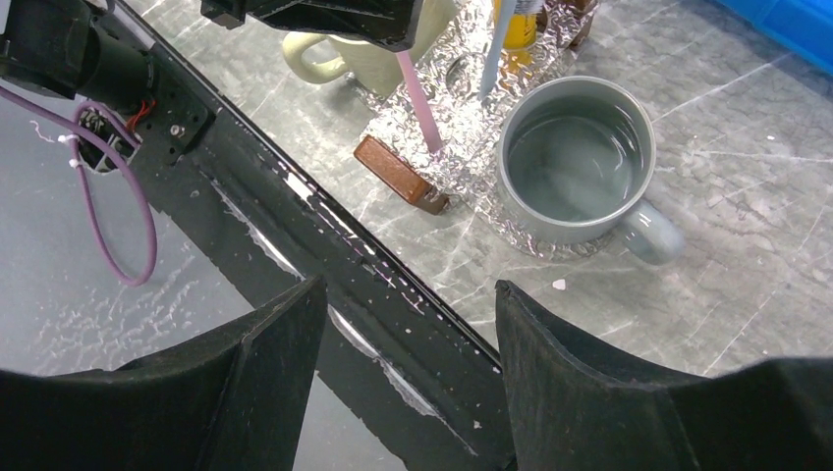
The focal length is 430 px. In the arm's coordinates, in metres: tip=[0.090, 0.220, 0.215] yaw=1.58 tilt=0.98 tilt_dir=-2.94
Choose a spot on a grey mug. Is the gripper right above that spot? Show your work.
Grey mug: at (649, 233)
Spot straight below the gripper: (488, 276)
Error right in the image ~ 0.104 m
Error up in the image ~ 0.027 m
Image right, in the arm's axes = (cos(yaw), sin(yaw)) = (cos(1.58), sin(1.58)) = (-0.009, 1.000)
Image up, in the arm's axes = (-sin(yaw), cos(yaw)) = (-1.000, -0.009)
Move = error right * image right + error up * image up = 0.104 * (-0.009, 1.000) + 0.027 * (-1.000, -0.009) = (-0.028, 0.104) m
New position = tip + move = (0.090, 0.220) + (-0.028, 0.104) = (0.062, 0.324) m
Length of the move = sqrt((-0.028)**2 + 0.104**2) = 0.108 m
Lined up (within 0.02 m)? 0.108 >= 0.02, so no
